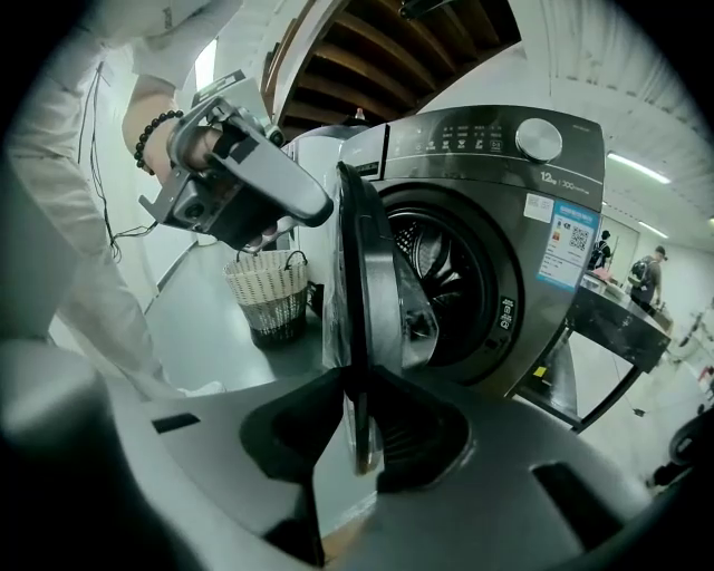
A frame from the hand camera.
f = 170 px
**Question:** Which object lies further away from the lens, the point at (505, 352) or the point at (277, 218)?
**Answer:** The point at (505, 352).

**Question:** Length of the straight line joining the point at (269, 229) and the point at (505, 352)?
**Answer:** About 15.5 inches.

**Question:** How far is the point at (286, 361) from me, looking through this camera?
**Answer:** About 28.6 inches.

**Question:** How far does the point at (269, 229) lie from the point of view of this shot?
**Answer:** About 5.5 inches.

